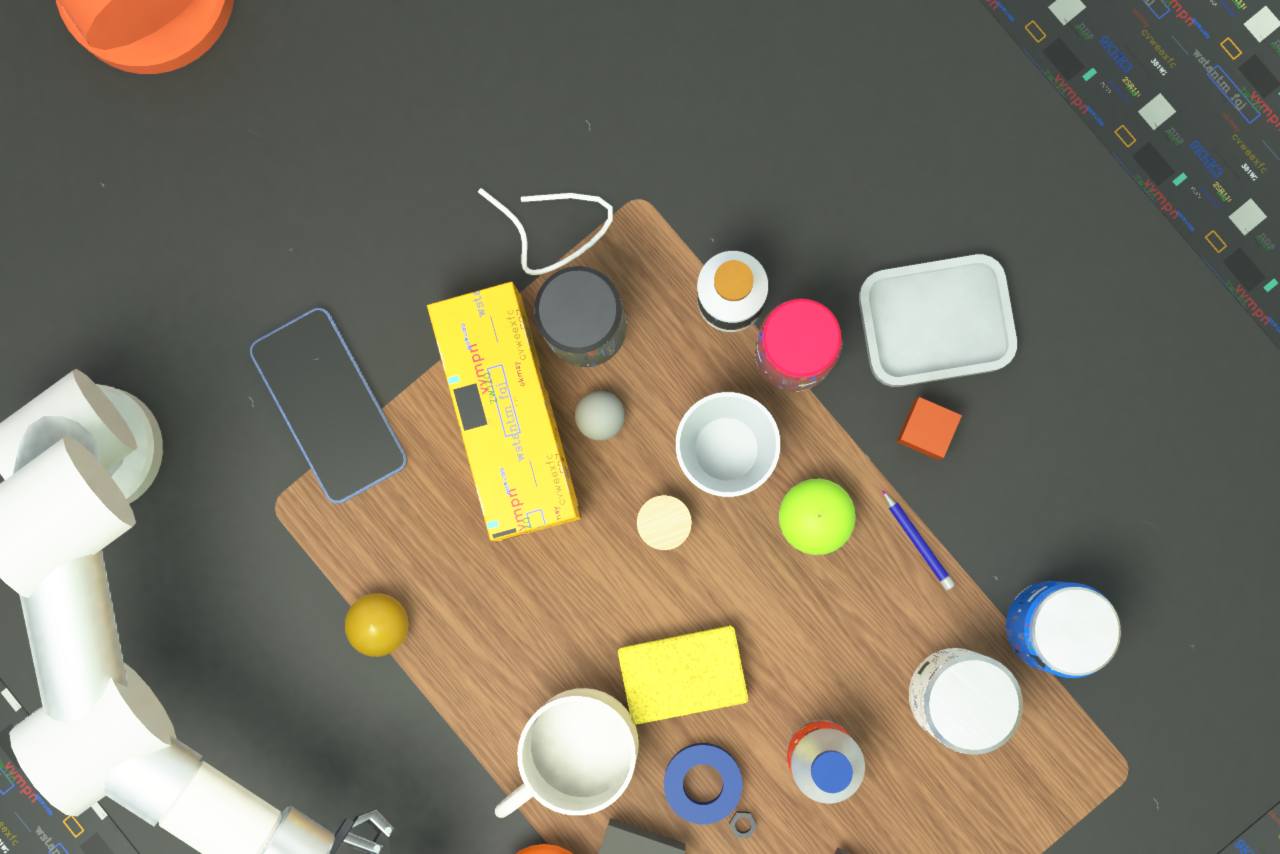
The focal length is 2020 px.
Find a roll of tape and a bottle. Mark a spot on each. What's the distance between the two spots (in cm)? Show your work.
Roll of tape: pixel (713, 806), depth ~ 158.8 cm
Bottle: pixel (732, 291), depth ~ 151.7 cm
Gap in the image plane ~ 40.1 cm
Depth gap = 158.8 - 151.7 = 7.1 cm
Distance = sqrt(gap in the image plane**2 + depth gap**2) = sqrt(40.1**2 + 7.1**2) = 40.7 cm
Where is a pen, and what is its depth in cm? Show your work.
Position in the image: (919, 542)
Edges: (882, 490), (951, 587)
Size in the image = sqrt((951 - 882)**2 + (587 - 490)**2) = 119 px
Real size ~ 9.4 cm
Distance = focal length * real size / size in the image = 2020 * 9.4 / 119 = 159.6 cm
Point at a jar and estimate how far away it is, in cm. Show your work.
Position in the image: (798, 344)
Edges: (763, 322), (832, 367)
Size in the image = sqrt((832 - 763)**2 + (367 - 322)**2) = 82 px
Real size ~ 6.1 cm
Distance = focal length * real size / size in the image = 2020 * 6.1 / 82 = 150.3 cm
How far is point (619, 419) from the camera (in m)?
1.596
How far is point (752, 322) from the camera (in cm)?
161.3
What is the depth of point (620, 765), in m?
1.607
